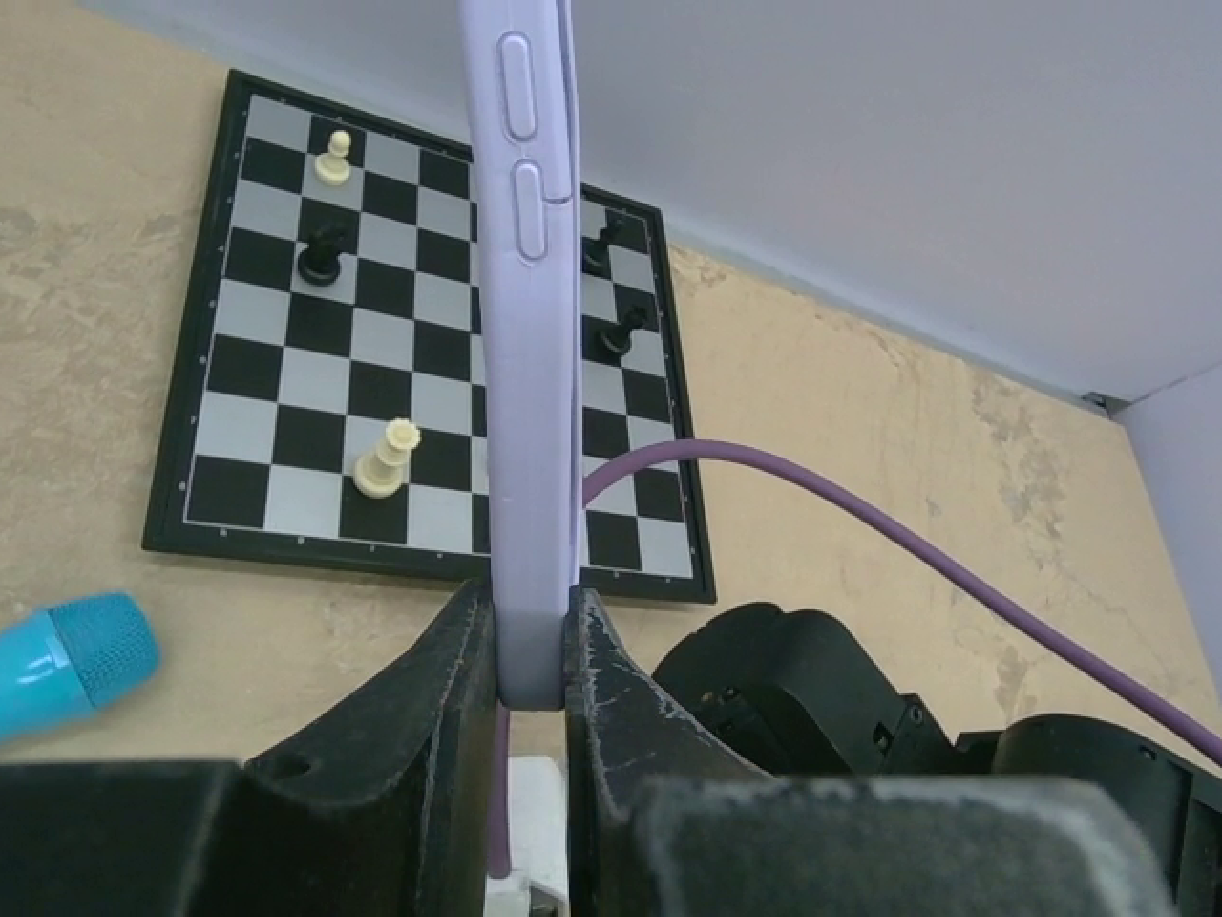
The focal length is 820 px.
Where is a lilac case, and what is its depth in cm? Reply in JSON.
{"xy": [510, 39], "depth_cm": 9.3}
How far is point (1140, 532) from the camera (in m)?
0.81
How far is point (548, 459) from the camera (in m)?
0.11
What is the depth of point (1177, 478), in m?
0.85
